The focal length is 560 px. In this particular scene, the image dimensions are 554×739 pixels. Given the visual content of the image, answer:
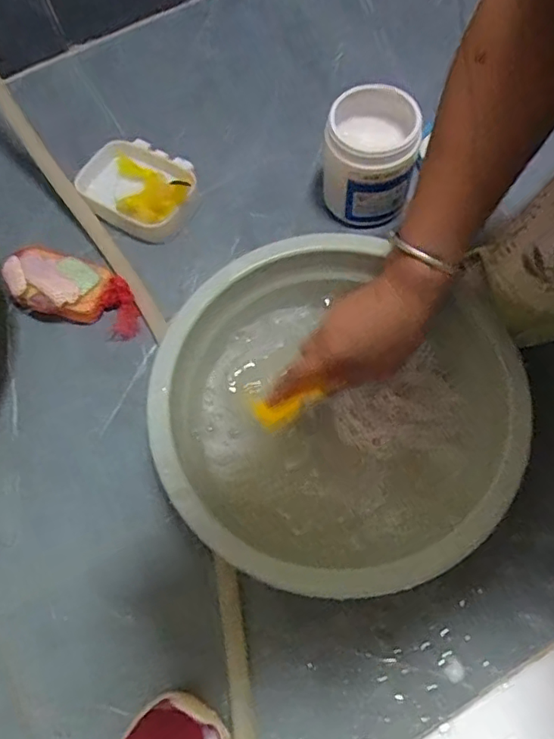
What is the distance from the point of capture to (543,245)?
0.344m

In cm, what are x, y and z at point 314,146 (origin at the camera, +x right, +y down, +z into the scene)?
(4.2, -25.2, 63.6)

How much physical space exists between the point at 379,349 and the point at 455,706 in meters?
0.276

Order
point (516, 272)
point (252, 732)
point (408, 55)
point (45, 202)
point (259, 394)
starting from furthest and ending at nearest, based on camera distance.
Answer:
point (408, 55), point (45, 202), point (259, 394), point (252, 732), point (516, 272)

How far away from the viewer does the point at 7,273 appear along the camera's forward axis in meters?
0.556

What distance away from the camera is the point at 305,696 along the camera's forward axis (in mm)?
426

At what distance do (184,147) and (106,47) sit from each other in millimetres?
215

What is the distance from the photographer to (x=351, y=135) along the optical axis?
56.4 cm

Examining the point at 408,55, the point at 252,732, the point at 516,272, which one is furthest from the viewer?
the point at 408,55

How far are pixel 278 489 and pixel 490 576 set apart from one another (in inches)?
7.37

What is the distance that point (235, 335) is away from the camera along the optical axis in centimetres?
50.7

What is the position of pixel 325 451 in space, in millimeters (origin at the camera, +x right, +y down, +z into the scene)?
(41, 69, 470)

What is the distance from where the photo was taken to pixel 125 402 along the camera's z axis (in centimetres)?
53.4

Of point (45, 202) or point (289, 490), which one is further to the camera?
point (45, 202)

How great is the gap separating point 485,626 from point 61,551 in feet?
1.155

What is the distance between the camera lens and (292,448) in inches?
18.69

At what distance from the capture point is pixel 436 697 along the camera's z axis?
42.4 centimetres

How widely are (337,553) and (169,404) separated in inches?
6.74

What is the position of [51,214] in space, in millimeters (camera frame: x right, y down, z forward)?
(-255, -175, 636)

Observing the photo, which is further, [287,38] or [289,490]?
[287,38]

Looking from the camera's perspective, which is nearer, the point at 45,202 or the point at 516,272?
the point at 516,272

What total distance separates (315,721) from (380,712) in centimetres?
4.9

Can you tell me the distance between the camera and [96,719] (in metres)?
0.430
